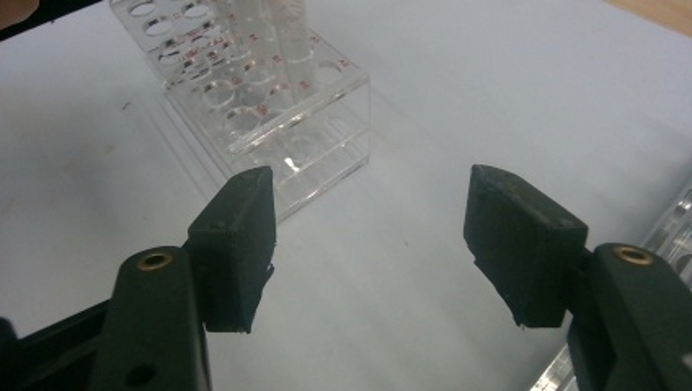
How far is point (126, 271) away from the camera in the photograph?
67 millimetres

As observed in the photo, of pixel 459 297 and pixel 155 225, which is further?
pixel 155 225

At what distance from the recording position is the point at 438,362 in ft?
0.559

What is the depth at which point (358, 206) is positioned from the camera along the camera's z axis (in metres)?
0.216

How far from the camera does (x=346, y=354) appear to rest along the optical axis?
0.174m

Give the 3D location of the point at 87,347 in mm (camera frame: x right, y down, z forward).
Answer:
(-46, 27, 62)

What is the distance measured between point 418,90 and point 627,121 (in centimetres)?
14.1

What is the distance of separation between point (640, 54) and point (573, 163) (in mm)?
128

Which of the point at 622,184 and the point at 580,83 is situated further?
the point at 580,83

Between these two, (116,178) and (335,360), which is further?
(116,178)

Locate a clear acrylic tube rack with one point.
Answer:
(270, 90)

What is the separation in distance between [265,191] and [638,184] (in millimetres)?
231

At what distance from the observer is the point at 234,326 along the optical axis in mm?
76

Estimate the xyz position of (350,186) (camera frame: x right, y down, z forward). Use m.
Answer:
(0.003, -0.005, 0.224)

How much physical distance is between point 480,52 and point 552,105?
0.229 feet

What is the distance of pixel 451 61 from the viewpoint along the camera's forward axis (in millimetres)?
276

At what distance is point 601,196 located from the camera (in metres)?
0.211

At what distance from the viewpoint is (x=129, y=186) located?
0.755ft
